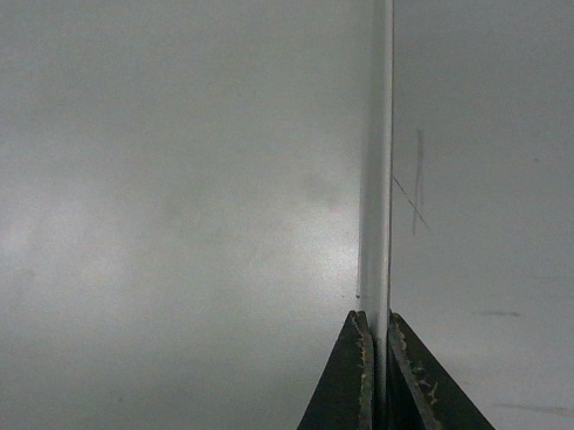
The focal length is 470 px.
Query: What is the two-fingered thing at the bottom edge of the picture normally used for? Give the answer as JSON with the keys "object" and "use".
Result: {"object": "gripper", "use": "grasping and holding objects"}
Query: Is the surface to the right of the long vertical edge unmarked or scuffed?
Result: Scuffed, with dark marks
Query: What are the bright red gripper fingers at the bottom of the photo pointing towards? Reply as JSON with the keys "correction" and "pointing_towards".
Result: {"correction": "The gripper fingers are black, not bright red.", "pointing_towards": "a plain grey surface with a raised edge running up it"}
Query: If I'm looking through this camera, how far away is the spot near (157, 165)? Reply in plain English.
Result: About 14.5 centimeters.
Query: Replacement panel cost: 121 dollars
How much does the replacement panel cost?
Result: 121 dollars
